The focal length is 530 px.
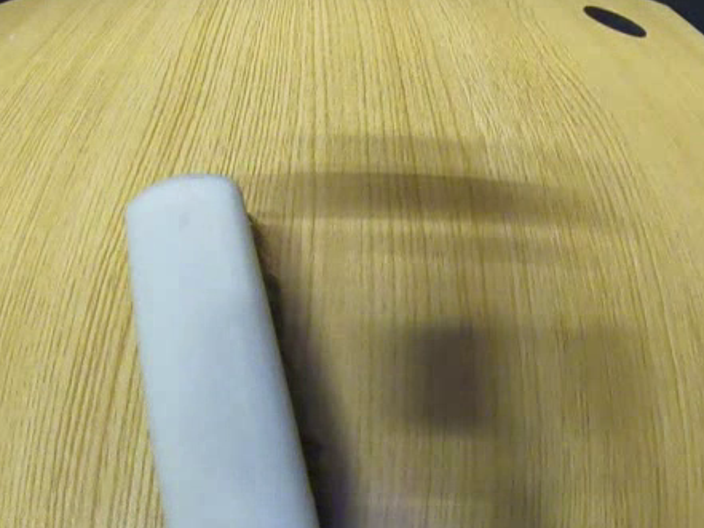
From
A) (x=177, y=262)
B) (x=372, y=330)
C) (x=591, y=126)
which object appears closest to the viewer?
(x=177, y=262)

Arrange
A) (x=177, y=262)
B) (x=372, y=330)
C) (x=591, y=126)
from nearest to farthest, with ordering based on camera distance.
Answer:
(x=177, y=262) → (x=372, y=330) → (x=591, y=126)

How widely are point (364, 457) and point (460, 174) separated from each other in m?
0.130

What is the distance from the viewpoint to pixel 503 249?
186 mm

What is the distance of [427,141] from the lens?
0.216m

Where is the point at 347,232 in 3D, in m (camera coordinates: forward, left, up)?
(0.186, 0.001, 0.013)

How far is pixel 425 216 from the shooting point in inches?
7.56

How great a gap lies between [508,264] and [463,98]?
0.346 ft

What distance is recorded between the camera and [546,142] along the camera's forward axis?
0.221 meters

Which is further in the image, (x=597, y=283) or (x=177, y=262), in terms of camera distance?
(x=597, y=283)

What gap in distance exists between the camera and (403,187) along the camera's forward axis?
0.199 m

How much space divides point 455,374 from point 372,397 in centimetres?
2.9

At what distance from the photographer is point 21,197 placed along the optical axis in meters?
0.198

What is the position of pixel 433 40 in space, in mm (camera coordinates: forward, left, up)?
(267, -51, 147)

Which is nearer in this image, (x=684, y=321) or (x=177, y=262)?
(x=177, y=262)

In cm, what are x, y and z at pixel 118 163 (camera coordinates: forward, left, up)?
(20.7, 9.9, 5.6)

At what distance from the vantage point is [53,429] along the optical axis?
0.138 metres

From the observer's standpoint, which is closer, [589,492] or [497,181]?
[589,492]

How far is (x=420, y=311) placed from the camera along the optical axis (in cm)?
17.0

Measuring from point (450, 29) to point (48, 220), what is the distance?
0.249m

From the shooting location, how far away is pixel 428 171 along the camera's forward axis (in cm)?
20.5

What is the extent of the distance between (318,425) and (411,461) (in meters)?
0.031

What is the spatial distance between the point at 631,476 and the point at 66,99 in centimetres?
32.4
